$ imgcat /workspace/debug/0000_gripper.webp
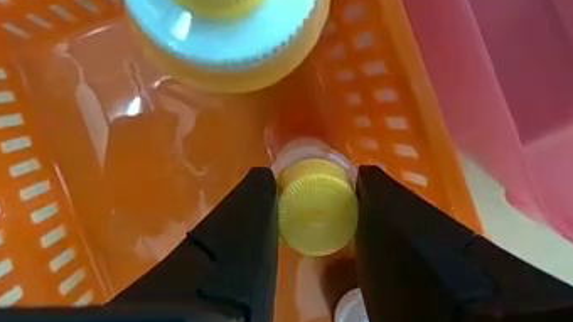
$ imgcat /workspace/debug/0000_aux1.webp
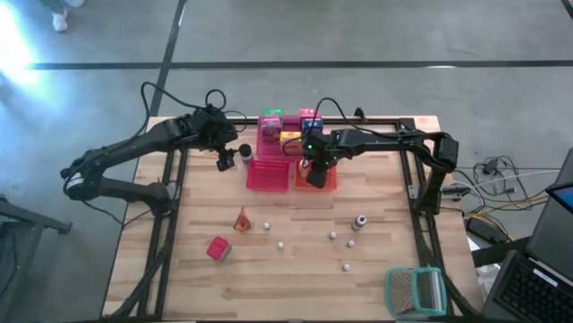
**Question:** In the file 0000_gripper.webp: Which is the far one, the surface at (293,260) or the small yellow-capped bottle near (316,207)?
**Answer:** surface at (293,260)

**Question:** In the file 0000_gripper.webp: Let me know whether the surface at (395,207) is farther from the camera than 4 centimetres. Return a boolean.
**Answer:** true

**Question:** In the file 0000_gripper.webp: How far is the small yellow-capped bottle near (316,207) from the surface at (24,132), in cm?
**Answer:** 10.0

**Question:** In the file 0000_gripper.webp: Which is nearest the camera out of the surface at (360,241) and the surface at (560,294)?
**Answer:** surface at (560,294)

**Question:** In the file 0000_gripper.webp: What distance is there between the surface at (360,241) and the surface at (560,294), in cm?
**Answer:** 4.1

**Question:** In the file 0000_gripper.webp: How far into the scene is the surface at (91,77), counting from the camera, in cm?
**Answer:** 16.3

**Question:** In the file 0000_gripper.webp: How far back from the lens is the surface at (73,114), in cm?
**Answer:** 16.4

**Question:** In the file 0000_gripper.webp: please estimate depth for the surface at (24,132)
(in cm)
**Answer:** 15.7

